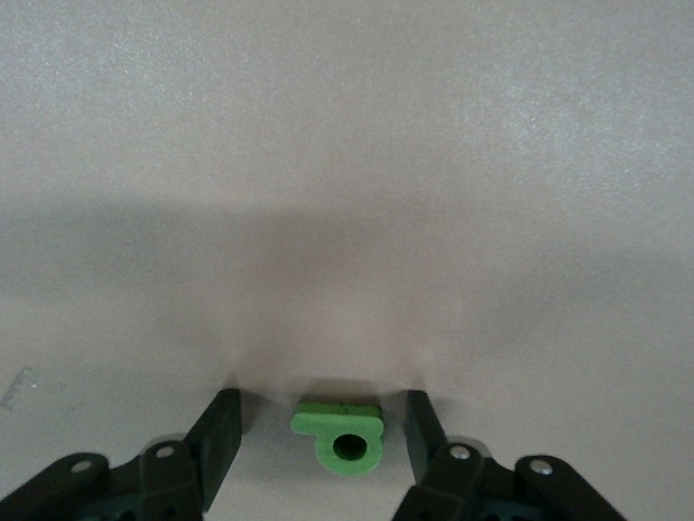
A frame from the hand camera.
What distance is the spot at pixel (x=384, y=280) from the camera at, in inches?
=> Looks like 5.6 inches.
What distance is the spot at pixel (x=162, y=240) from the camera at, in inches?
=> Looks like 5.5 inches.
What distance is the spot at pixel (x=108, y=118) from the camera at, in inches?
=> Looks like 5.2 inches.
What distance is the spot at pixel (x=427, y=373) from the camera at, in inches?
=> Looks like 5.8 inches.
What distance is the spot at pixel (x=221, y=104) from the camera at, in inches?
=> Looks like 5.2 inches.
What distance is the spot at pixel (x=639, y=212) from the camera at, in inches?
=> Looks like 5.3 inches.
